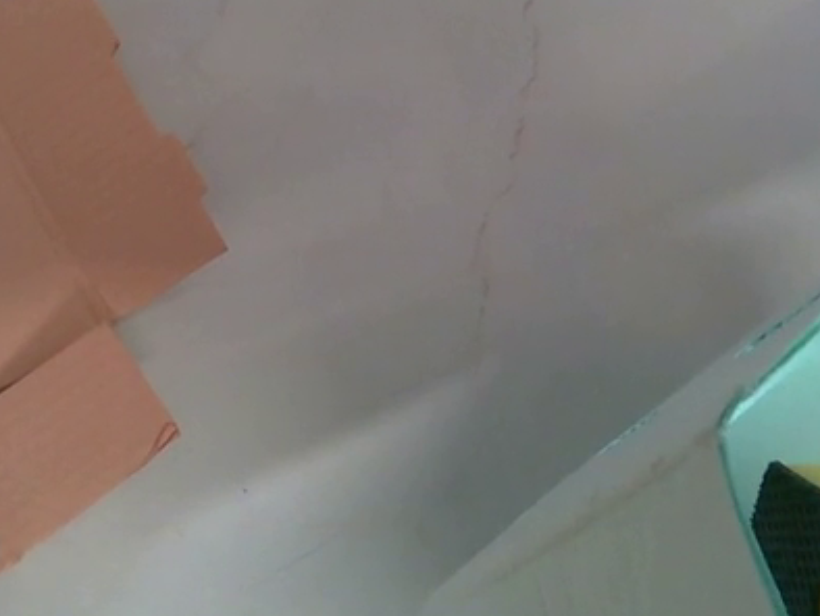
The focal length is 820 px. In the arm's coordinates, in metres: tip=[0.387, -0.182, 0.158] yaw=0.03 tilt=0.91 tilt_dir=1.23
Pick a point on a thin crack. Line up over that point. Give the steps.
Thin crack: pixel (517, 142)
Spot straight below the gripper: (149, 522)
Offset right in the picture: about 0.123 m
Offset up in the picture: about 0.130 m
Picture right, in the arm's axes = (cos(yaw), sin(yaw)) = (cos(0.03), sin(0.03)) = (1.000, 0.030)
Picture up, in the arm's axes = (-sin(yaw), cos(yaw)) = (-0.030, 1.000)
Move = offset right * picture right + offset up * picture up = 0.123 * (1.000, 0.030) + 0.130 * (-0.030, 1.000) = (0.119, 0.134) m
Goal = tip + move = (0.387, -0.182) + (0.119, 0.134) = (0.506, -0.048) m
Length of the move = sqrt(0.119^2 + 0.134^2) = 0.179 m
Lined up before moving (within 0.02 m)? 0.179 >= 0.02, so no
